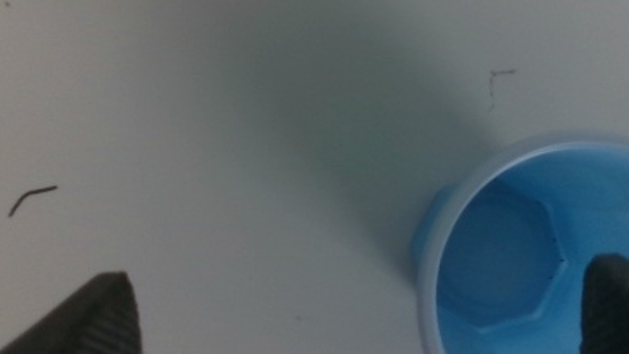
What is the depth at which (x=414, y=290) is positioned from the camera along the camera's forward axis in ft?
0.746

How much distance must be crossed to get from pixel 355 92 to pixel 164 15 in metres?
0.064

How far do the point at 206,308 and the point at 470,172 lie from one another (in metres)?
0.092

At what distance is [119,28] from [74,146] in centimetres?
3.9

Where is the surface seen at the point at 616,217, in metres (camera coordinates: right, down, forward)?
(0.090, 0.012, 0.215)

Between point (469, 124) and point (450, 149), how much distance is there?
10mm

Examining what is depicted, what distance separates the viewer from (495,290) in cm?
22.3

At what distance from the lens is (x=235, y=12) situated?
228 millimetres

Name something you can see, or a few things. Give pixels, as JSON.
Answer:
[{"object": "cup", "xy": [575, 276]}]

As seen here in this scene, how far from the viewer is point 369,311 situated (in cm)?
22.7

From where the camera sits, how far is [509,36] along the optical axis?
23.0 centimetres

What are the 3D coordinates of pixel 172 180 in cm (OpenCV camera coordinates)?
(-4.3, 0.1, 22.6)

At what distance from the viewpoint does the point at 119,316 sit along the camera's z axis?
11.1 centimetres

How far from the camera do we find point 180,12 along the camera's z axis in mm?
227

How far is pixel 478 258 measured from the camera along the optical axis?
8.79 inches
